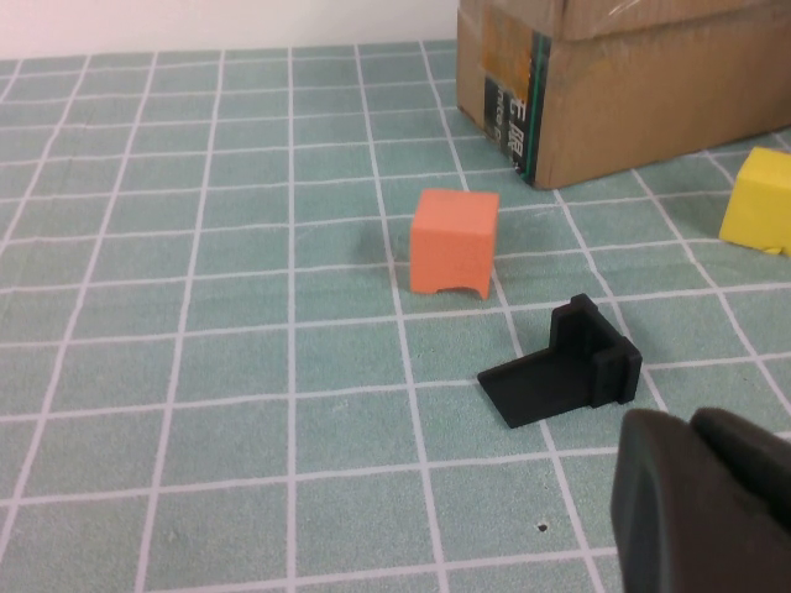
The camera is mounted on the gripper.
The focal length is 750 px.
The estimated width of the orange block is 3.7 centimetres.
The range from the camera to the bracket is 30.5 centimetres.
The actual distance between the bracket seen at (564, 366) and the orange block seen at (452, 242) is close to 7.1 centimetres.
